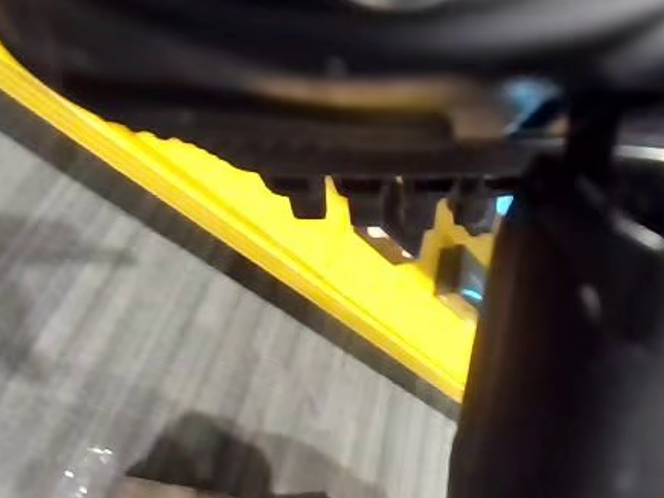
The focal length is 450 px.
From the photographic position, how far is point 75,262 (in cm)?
66.0

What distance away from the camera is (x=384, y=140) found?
61 millimetres

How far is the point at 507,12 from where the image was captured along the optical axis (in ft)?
0.142

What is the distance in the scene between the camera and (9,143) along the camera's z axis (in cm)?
64.1

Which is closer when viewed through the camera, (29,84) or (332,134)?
(332,134)

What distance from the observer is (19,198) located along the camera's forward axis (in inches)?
25.01

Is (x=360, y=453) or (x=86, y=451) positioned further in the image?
(x=360, y=453)

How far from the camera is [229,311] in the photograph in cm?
79.4

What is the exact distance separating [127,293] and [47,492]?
10.00 inches

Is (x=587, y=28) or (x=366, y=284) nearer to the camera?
(x=587, y=28)

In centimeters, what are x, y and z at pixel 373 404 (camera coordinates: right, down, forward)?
(9.3, 33.9, 98.3)

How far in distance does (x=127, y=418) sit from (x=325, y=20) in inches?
28.03

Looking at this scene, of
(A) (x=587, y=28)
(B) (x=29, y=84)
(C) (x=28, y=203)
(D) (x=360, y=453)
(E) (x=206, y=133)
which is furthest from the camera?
(D) (x=360, y=453)

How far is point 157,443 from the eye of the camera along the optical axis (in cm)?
67.4

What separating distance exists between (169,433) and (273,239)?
0.326 metres

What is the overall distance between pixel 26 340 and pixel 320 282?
13.98 inches

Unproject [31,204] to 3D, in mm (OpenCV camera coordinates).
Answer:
(-376, -55, 643)

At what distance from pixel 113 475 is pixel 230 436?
6.62 inches

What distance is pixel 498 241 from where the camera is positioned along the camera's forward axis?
0.060 meters

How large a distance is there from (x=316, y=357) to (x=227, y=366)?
19.0cm

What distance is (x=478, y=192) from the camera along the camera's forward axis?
86mm

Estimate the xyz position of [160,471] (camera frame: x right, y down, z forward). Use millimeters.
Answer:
(-233, 309, 669)

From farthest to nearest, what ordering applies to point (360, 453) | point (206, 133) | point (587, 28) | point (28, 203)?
point (360, 453)
point (28, 203)
point (206, 133)
point (587, 28)
